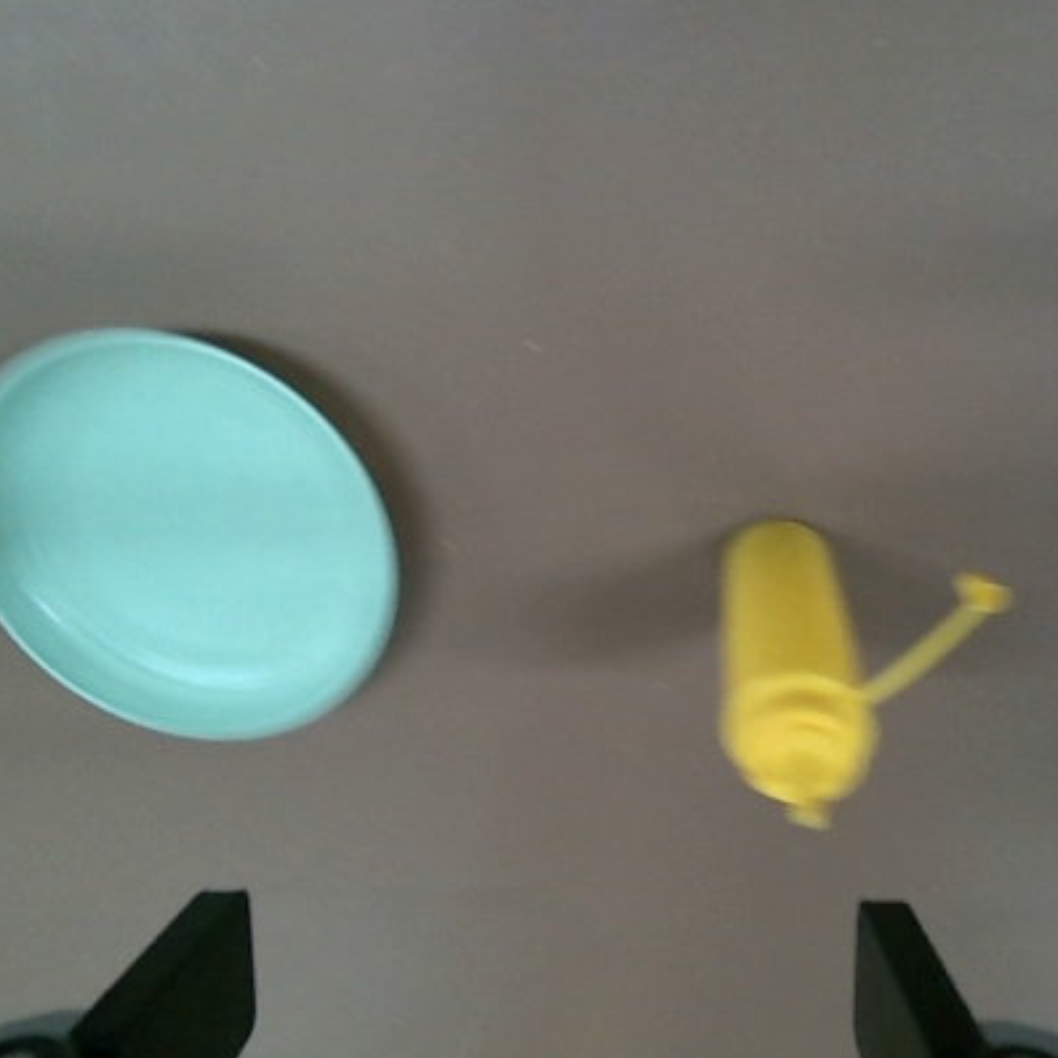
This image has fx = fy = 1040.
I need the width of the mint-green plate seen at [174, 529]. 20.3 centimetres
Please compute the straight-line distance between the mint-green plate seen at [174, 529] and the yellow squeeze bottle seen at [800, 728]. 31.2 centimetres
